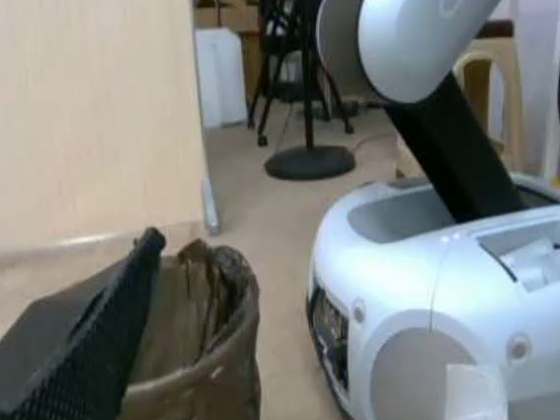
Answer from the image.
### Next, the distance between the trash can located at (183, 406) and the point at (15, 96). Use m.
1.31 meters

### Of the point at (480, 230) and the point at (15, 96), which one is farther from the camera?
The point at (15, 96)

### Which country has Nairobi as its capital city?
Nairobi is the capital city of Kenya.

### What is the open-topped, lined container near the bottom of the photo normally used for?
It is normally used for holding rubbish until it is thrown out.

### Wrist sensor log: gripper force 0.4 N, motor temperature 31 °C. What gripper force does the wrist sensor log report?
The reported gripper force is 0.4 N.

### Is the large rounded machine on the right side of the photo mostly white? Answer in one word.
Yes

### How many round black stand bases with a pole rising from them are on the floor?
Just one

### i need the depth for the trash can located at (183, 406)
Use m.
0.42 meters

